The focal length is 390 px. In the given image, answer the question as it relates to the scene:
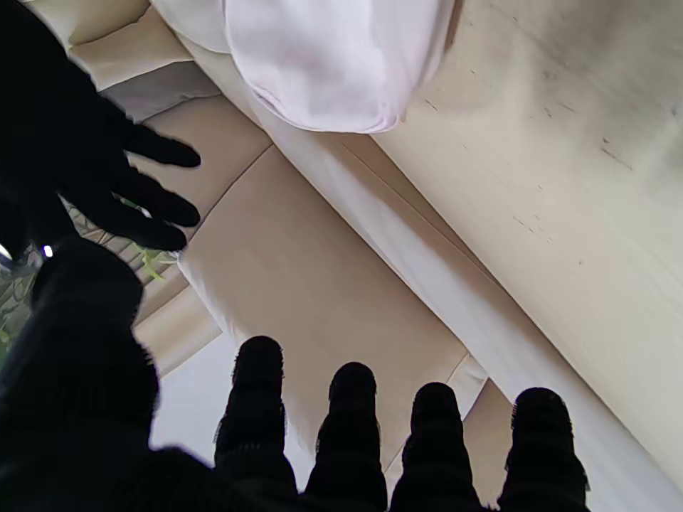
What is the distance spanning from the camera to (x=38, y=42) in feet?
0.64

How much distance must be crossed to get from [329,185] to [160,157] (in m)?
0.29

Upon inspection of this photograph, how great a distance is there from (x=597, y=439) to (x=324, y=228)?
39.2 cm

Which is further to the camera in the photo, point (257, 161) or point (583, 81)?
point (257, 161)

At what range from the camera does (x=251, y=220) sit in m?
0.54

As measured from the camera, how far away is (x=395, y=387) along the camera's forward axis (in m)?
0.43

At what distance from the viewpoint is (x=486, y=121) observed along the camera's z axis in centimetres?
28.0

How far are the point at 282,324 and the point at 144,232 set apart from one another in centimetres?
26.7

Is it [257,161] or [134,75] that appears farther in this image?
[134,75]

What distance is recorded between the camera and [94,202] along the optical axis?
0.22 metres

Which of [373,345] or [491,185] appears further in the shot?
[373,345]

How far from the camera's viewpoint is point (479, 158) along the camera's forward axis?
0.33m

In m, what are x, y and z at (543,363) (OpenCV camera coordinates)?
(0.220, 0.116, 0.410)

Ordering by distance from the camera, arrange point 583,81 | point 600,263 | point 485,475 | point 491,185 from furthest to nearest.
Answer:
1. point 485,475
2. point 491,185
3. point 600,263
4. point 583,81

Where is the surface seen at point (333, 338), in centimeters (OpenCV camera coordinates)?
(-0.9, 10.0, 47.0)

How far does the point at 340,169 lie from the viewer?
523 millimetres

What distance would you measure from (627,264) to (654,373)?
11.0 centimetres

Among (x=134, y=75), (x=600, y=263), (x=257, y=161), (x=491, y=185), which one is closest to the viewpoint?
(x=600, y=263)

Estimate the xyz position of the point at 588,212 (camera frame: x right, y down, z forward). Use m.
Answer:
(0.154, -0.027, 0.236)

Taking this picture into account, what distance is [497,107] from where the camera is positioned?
0.26 meters

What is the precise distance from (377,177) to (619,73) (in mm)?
366

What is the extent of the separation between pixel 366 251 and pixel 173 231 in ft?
0.95

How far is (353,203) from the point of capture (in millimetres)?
519
